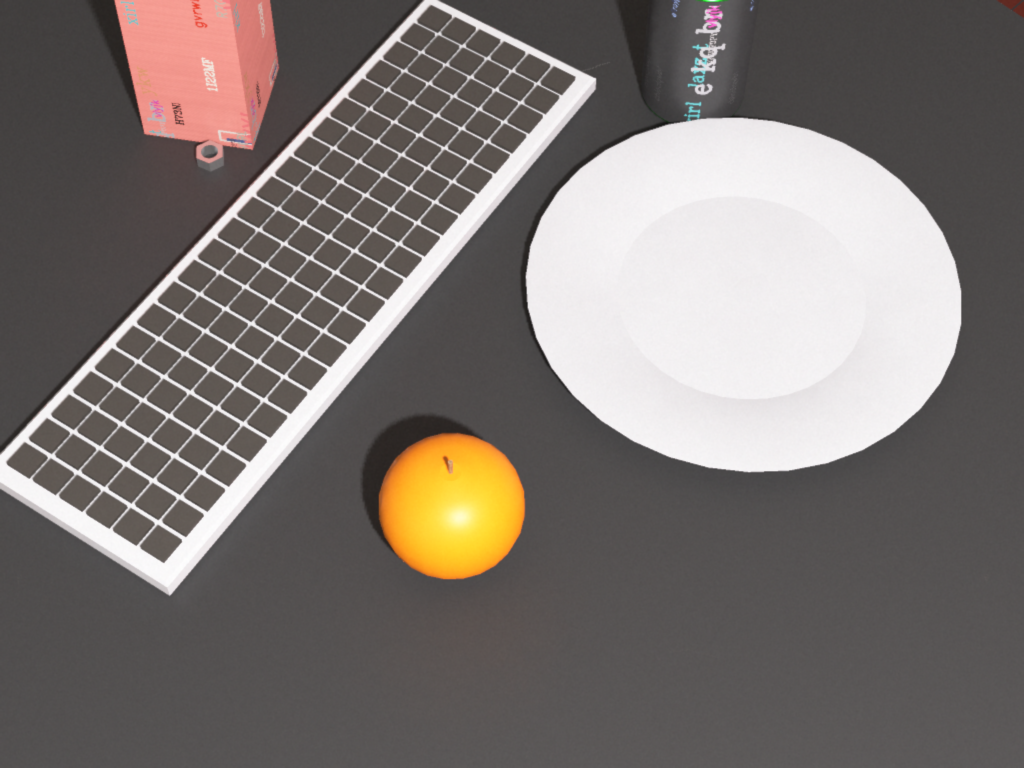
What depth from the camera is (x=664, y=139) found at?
124.3cm

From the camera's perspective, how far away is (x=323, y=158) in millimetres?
1231

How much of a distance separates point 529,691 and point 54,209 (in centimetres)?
43.1

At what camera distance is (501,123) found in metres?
1.248

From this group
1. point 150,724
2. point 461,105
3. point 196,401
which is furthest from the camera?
point 461,105

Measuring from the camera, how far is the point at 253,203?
1.208 metres

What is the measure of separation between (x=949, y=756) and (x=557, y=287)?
0.352m

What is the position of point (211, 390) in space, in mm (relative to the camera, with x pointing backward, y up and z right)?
(-1135, -4, -171)

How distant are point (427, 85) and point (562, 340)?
0.211m

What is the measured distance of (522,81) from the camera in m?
1.263

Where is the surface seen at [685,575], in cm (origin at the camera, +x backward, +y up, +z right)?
(-109.3, -10.5, 9.5)

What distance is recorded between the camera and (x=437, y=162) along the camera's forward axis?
1.227m

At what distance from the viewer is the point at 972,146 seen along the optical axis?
49.58 inches

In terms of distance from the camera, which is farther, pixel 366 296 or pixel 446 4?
pixel 446 4

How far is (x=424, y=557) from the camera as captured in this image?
1047 mm

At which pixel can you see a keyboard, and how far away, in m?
(289, 293), 1.172 m

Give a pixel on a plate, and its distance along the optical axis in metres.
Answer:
(743,294), 1.190 metres

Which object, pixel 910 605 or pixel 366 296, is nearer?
pixel 910 605

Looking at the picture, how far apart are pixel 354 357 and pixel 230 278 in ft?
0.308
